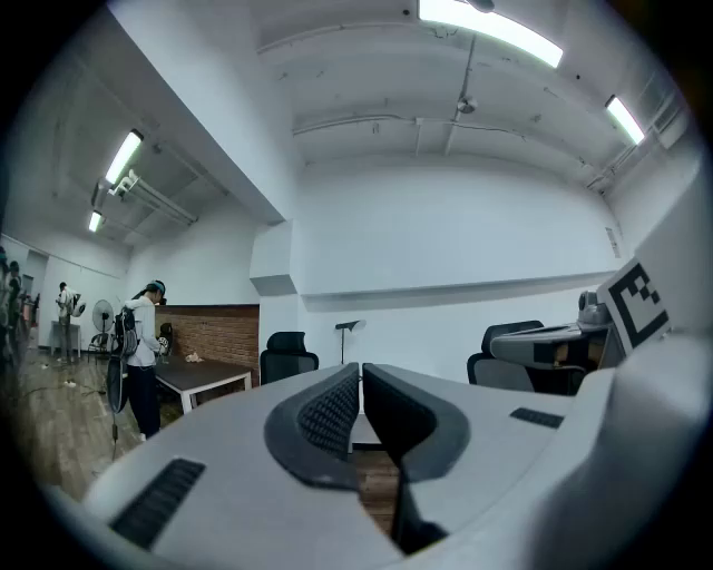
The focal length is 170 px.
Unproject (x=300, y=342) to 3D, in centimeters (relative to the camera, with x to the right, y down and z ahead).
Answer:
(-39.1, 41.5, 109.9)

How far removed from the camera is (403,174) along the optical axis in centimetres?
150.3

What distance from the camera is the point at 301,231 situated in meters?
1.409

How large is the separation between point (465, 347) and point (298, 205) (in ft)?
6.606

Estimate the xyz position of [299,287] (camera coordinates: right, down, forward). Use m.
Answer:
(-0.466, 0.041, 1.320)

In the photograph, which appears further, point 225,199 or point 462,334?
point 225,199

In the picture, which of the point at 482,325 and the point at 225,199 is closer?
the point at 482,325

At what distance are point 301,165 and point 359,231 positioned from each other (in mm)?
1080

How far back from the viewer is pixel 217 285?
1.481 m

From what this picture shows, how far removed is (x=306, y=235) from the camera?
1.439m

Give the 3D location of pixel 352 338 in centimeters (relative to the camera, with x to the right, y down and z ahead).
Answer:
(-3.3, 46.2, 133.7)

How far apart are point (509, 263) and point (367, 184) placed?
5.001 ft

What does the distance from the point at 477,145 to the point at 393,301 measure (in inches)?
81.05

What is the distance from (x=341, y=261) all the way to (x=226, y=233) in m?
1.449

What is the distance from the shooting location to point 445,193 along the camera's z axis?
1.408 metres

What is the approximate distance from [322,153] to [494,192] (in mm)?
1915

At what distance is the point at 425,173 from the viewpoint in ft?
4.875

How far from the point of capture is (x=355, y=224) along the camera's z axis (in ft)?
4.630

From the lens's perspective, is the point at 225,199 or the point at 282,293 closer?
the point at 282,293

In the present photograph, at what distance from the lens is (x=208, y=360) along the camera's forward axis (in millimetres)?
1376

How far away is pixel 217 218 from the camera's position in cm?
168.8
